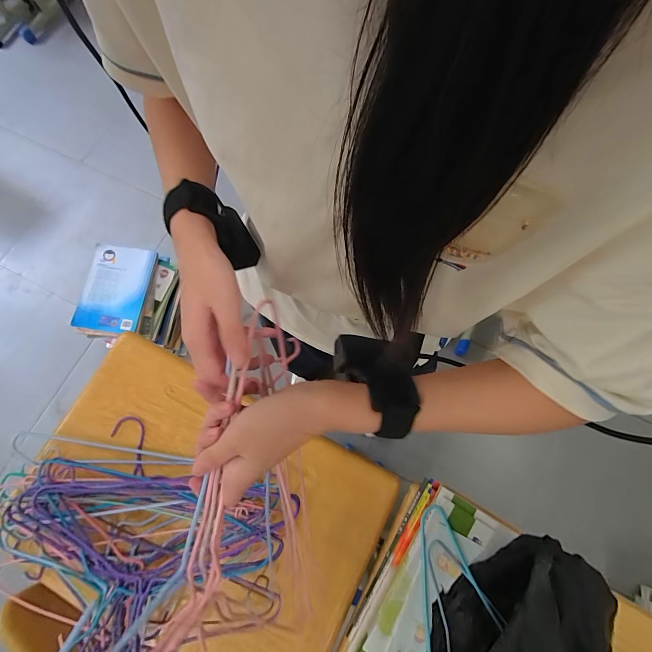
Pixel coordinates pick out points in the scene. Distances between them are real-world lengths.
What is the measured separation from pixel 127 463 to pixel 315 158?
59.9cm

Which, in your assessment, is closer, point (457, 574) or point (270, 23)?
point (270, 23)

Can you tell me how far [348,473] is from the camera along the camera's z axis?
0.58 meters

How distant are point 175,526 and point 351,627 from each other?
1.013 feet

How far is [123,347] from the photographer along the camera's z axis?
646mm

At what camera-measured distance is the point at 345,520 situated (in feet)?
1.82

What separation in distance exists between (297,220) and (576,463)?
56.41 inches

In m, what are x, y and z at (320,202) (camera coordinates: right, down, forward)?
(-0.004, -0.083, 0.230)

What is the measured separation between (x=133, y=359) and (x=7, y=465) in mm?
1097

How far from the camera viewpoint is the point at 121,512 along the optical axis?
541 mm

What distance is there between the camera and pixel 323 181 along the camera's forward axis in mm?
216

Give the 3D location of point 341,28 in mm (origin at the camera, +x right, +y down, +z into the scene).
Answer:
(7, -132, 153)

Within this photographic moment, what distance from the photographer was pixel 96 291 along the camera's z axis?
1120 millimetres

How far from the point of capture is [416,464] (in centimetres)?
123.5

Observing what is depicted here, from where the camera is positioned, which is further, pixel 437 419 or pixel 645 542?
pixel 645 542

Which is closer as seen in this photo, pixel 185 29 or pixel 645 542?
pixel 185 29

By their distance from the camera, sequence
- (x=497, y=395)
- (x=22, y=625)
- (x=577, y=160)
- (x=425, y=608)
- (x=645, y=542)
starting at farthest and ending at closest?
1. (x=645, y=542)
2. (x=22, y=625)
3. (x=425, y=608)
4. (x=497, y=395)
5. (x=577, y=160)

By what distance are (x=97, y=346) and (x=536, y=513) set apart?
1748mm

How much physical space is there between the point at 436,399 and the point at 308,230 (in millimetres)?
172

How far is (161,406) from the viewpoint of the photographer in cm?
60.3

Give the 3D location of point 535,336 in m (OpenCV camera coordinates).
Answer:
(0.156, 0.008, 0.255)

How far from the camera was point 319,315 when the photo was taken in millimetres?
427

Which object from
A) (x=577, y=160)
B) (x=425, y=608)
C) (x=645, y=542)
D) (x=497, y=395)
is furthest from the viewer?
(x=645, y=542)
